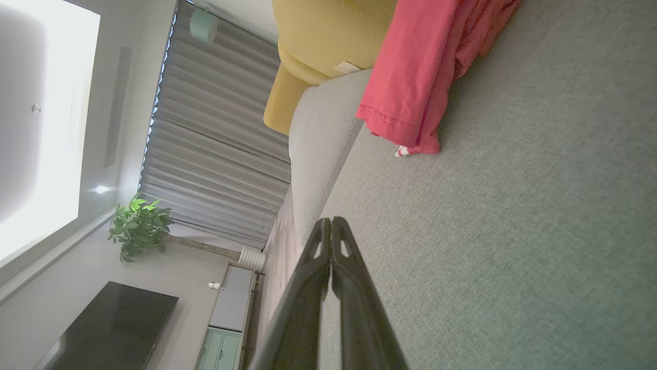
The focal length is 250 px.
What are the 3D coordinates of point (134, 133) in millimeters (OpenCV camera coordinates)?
(-2699, -991, 3439)

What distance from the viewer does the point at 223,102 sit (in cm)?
350.3

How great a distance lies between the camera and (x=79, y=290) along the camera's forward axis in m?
2.384

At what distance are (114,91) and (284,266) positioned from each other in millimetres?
2963

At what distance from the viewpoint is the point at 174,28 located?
3101 millimetres

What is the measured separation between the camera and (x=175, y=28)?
310.1 cm

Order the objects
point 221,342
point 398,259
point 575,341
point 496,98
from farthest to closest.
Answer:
point 221,342 > point 398,259 > point 496,98 > point 575,341

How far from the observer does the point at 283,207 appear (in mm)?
3878

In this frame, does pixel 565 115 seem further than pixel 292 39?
No

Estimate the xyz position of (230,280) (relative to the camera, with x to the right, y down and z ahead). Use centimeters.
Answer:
(-116.1, 88.9, 297.5)

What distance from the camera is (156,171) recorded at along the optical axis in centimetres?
371.7

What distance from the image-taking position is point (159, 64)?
317.5cm

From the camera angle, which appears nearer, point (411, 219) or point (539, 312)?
point (539, 312)

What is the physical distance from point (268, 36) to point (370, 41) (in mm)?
3146

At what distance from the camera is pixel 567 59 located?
0.451ft

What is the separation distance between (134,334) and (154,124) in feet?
8.946

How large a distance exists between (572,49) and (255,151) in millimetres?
3969
